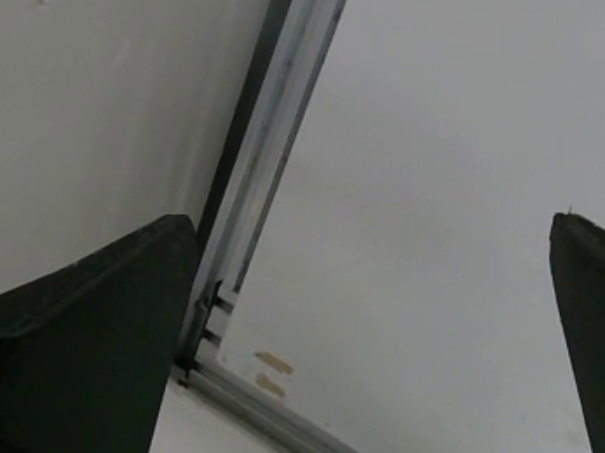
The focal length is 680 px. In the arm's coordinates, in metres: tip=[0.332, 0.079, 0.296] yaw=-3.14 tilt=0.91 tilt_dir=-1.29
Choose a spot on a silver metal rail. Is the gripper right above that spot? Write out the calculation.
Silver metal rail: at (302, 56)
Where the gripper would land: (542, 164)
Gap right in the image ≈ -0.166 m
Gap up in the image ≈ 0.073 m
Image right, in the arm's axes = (cos(yaw), sin(yaw)) = (cos(-3.14), sin(-3.14)) = (-1.000, -0.002)
Image up, in the arm's axes = (-sin(yaw), cos(yaw)) = (0.002, -1.000)
Move = gap right × image right + gap up × image up = -0.166 × (-1.000, -0.002) + 0.073 × (0.002, -1.000) = (0.166, -0.073) m
New position = tip + move = (0.332, 0.079) + (0.166, -0.073) = (0.498, 0.006) m
Length of the move = √(0.166² + (-0.073)²) = 0.181 m
Lined up (within 0.02 m)? 0.181 ≥ 0.02, so no
